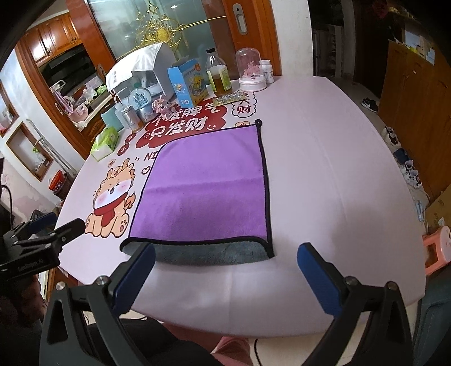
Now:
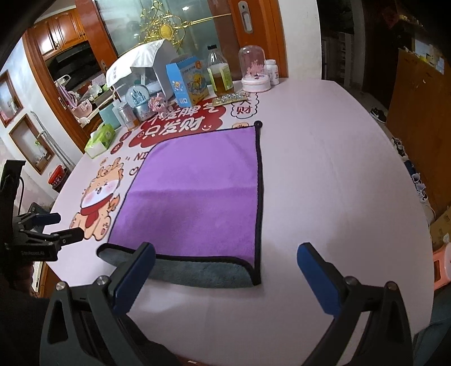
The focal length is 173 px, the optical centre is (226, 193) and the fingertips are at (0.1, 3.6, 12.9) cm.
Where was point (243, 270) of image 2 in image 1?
[259, 246]
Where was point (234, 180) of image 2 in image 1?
[242, 172]
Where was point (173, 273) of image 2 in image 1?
[198, 255]
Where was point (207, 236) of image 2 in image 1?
[224, 221]
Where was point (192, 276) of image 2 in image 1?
[216, 256]
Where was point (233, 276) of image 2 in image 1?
[251, 251]
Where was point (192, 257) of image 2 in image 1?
[214, 240]
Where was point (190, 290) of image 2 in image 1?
[215, 268]
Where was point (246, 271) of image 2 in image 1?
[262, 247]
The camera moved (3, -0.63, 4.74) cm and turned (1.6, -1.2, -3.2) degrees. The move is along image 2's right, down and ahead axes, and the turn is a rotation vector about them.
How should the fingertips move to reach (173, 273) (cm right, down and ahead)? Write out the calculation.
Same point in image 1: (198, 255)
Lens distortion: too large to triangulate
Depth by eye ≈ 22.0 cm
Right of the camera ≈ -7.6 cm
Down from the camera ≈ 11.3 cm
Offset = (right, down, depth) - fingertips = (-7.6, 11.3, 22.0) - (0.1, 3.6, 12.9) = (-7.7, 7.7, 9.1) cm
Is that point where the fingertips would close? no
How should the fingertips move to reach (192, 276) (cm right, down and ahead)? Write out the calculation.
Same point in image 1: (216, 256)
Lens distortion: too large to triangulate
Depth by eye ≈ 21.3 cm
Right of the camera ≈ -4.6 cm
Down from the camera ≈ 11.3 cm
Offset = (right, down, depth) - fingertips = (-4.6, 11.3, 21.3) - (0.1, 3.6, 12.9) = (-4.7, 7.7, 8.4) cm
Is that point where the fingertips would close? no
